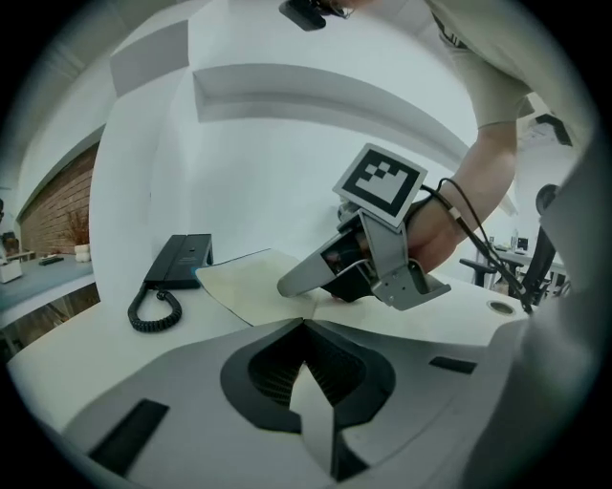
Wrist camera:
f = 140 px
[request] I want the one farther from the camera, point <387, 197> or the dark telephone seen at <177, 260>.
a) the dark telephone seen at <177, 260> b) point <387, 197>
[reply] a
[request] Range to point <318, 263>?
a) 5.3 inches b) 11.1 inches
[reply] a
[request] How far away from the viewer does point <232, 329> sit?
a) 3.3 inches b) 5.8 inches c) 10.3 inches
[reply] b
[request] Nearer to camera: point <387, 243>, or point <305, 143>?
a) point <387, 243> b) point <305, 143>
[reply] a
